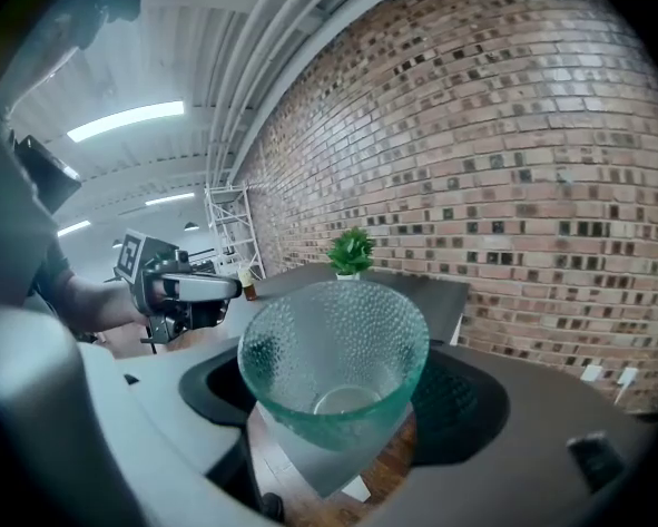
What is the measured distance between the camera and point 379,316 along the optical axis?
0.324 ft

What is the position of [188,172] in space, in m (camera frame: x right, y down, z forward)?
(-2.786, -1.750, 2.493)

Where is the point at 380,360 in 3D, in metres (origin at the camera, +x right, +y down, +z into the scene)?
(0.033, 0.065, 0.101)

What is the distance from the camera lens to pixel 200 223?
12.918 ft

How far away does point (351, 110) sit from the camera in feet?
2.380

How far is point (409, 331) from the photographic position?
8.4cm

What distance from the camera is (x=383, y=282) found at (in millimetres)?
791

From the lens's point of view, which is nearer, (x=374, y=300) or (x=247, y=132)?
(x=374, y=300)

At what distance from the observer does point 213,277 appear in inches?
7.86

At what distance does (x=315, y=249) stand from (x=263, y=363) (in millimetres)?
1309

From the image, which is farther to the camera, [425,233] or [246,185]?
[246,185]

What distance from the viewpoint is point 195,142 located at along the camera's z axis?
205.6 cm

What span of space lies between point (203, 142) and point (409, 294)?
373.5 centimetres

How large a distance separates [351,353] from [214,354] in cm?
8.3

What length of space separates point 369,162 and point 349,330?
2.938 feet

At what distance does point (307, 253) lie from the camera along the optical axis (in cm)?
149.7

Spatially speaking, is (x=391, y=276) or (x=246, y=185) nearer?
(x=391, y=276)

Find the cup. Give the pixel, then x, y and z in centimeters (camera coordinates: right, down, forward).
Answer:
[336, 353], at (0.5, 6.3, 11.0)
